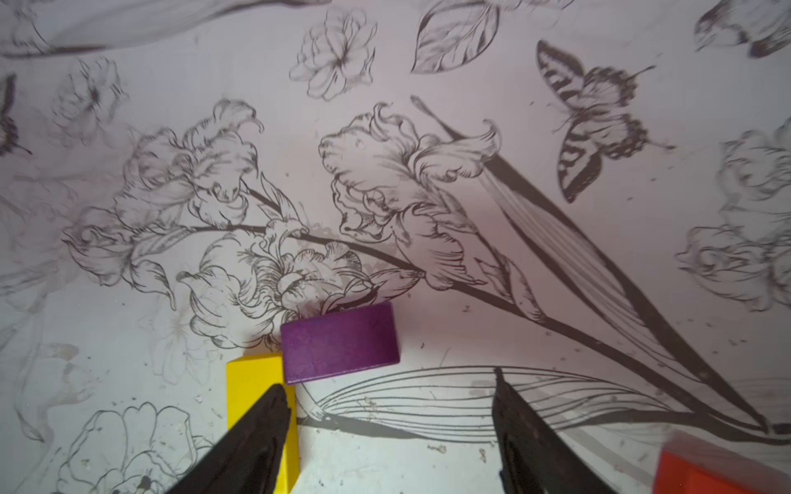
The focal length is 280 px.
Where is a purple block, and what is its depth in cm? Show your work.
Location: (344, 342)
Endpoints: (283, 354), (395, 331)
Apparent span = √((395 − 283)² + (354 − 331)²) = 114 px
Real span ≈ 5.9 cm
Depth = focal length × real span ÷ apparent span = 280 × 5.9 ÷ 114 = 14.5 cm
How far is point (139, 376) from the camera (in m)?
0.16
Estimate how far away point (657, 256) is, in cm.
15.1
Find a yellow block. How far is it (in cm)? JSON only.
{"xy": [253, 373], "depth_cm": 14.2}
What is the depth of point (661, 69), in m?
0.17
